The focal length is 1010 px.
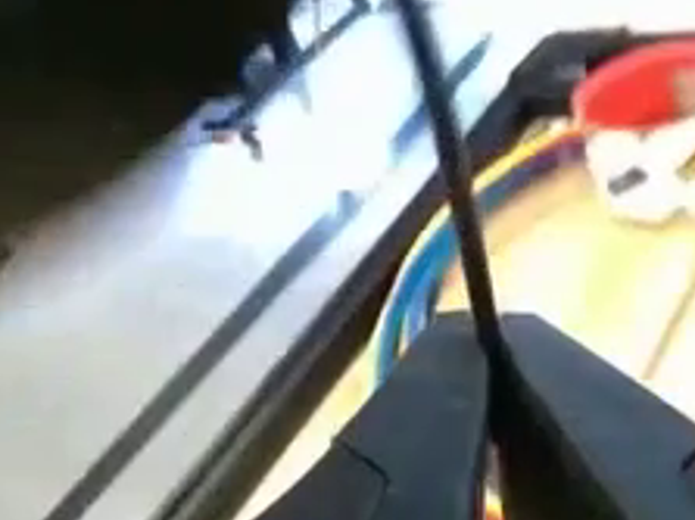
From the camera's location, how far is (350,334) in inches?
19.53

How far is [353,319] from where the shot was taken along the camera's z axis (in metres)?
0.501

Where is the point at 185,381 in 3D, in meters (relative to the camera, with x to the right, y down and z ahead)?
(-0.305, 0.229, 1.953)

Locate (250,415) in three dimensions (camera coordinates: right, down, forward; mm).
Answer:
(-43, 70, 467)

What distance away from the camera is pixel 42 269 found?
2548 mm

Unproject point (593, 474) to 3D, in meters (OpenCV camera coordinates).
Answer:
(0.017, 0.015, 0.071)

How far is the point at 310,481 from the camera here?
0.070 metres

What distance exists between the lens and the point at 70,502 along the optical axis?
1774mm

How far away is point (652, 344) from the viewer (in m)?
0.429

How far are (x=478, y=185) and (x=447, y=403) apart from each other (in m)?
0.478

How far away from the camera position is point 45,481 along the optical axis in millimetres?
1848

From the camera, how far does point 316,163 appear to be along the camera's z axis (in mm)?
2535

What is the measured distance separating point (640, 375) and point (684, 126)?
124 mm

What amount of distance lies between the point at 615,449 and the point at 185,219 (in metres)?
2.486

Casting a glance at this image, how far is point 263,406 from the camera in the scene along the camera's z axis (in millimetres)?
469
